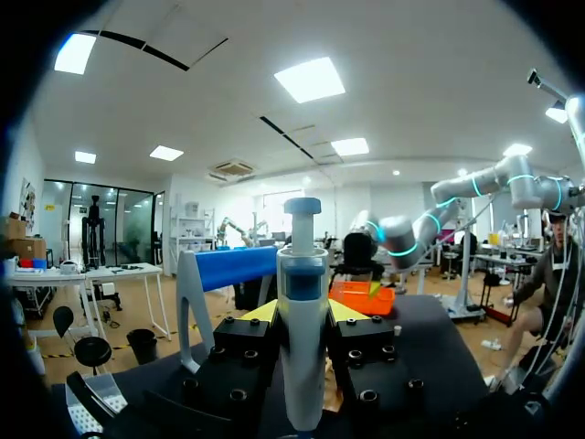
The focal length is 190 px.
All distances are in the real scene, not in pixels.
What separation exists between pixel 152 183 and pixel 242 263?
20.122 ft

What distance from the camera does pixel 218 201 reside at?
17.326ft

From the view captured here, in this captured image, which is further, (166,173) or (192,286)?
(166,173)

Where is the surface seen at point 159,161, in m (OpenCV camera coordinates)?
(-3.104, -1.475, 3.205)

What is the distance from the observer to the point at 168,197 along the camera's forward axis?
4.016m

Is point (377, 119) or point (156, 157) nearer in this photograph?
point (377, 119)

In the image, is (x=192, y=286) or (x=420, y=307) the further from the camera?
(x=420, y=307)

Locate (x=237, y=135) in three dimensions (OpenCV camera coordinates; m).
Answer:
(-1.050, -1.514, 2.771)

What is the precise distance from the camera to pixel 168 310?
2.044 meters

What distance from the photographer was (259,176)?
4854 mm

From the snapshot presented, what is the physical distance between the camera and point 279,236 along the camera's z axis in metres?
6.411

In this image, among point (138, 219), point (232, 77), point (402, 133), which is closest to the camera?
point (232, 77)

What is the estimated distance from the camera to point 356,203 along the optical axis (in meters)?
5.432

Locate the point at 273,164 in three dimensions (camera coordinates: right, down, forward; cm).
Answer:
(-63.2, -145.8, 416.9)

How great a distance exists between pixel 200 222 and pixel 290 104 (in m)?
3.848

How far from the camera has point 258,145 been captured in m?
3.211

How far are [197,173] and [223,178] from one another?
2.428 ft

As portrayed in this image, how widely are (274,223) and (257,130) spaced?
4015 millimetres

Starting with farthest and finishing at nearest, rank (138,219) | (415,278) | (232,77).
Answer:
(138,219), (415,278), (232,77)

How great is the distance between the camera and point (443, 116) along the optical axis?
72.74 inches

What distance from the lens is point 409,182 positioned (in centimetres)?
485.5

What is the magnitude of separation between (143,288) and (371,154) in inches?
206.34

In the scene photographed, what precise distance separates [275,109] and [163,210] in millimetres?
3927
